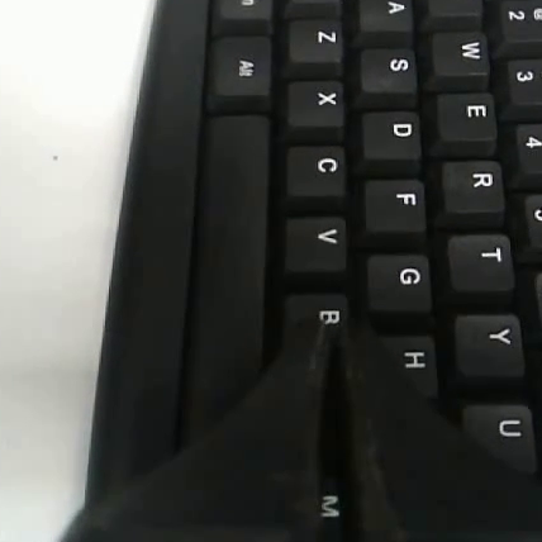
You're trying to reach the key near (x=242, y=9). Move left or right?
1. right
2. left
2
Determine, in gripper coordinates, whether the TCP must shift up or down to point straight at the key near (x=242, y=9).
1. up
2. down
1
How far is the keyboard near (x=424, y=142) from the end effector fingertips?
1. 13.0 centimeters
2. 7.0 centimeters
2
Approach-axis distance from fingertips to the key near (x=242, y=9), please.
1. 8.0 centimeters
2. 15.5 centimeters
1
